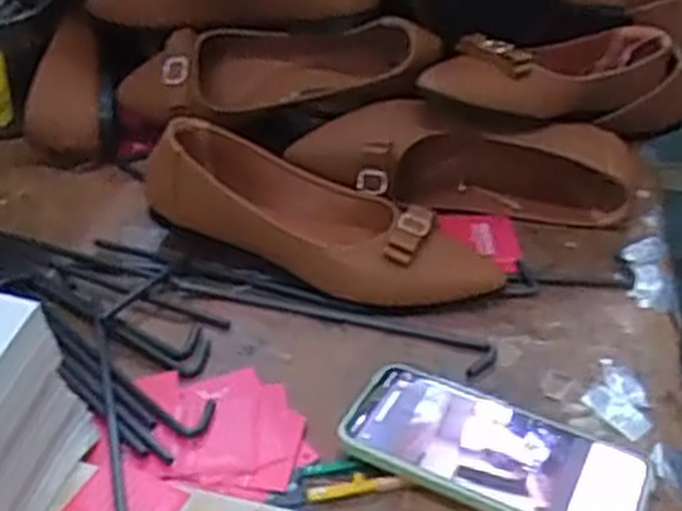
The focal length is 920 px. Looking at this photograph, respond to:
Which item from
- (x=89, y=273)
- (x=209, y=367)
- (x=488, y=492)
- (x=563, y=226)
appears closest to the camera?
(x=488, y=492)

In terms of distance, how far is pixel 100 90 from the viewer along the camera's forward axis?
741mm

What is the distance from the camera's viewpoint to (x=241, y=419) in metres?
0.54

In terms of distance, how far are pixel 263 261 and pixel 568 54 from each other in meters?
0.35

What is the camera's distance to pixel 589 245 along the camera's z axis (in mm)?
713

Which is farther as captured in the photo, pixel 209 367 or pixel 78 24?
pixel 78 24

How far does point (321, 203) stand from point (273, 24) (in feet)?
0.52

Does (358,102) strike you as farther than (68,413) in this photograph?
Yes

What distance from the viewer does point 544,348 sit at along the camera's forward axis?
59.7 centimetres

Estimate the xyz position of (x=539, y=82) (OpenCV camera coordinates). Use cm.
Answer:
(15.1, -13.1, 69.6)

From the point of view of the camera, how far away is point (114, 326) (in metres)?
0.60

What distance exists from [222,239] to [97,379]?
0.14 metres

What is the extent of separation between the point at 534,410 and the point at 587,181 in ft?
0.74

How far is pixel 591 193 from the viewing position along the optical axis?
716 millimetres

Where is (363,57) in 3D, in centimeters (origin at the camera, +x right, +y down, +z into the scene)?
(1.7, -15.5, 71.4)

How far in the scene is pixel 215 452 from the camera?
0.52 metres

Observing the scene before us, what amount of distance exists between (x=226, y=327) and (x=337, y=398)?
9.1 cm

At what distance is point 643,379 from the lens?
1.906ft

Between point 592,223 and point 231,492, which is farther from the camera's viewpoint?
point 592,223

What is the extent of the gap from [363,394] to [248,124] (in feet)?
0.85

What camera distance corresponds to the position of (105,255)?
66.7cm

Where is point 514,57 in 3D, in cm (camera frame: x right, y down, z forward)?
(12.7, -14.5, 67.1)

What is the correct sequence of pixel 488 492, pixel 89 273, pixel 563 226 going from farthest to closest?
pixel 563 226 > pixel 89 273 > pixel 488 492
